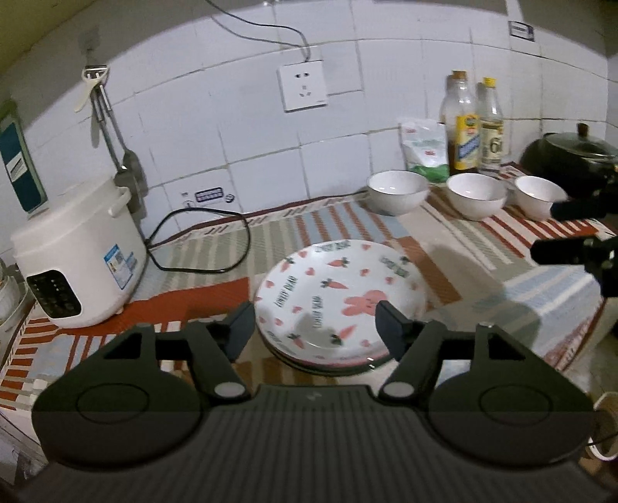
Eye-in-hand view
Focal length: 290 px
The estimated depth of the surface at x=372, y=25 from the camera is 18.0 in.
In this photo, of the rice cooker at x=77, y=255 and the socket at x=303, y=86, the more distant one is the socket.
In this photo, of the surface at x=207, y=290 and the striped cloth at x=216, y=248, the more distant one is the striped cloth at x=216, y=248.
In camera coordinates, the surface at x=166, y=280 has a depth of 18.7 in.
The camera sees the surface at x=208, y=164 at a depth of 21.9 in.
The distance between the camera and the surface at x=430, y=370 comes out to 2.7 in.
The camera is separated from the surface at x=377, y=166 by 24.8 in.
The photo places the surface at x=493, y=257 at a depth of 15.2 in.
